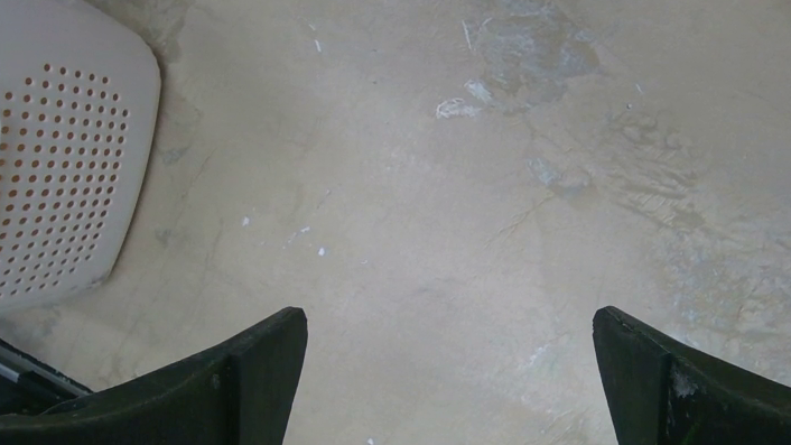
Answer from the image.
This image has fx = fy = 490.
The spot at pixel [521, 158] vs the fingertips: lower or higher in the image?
higher
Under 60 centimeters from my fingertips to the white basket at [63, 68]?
yes
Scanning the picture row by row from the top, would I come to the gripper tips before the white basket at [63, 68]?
no
